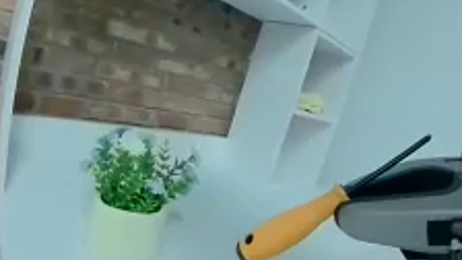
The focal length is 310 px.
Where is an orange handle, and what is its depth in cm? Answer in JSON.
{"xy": [277, 236], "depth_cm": 21.7}
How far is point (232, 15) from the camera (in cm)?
101.7
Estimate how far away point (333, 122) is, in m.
1.11
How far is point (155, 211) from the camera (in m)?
0.45
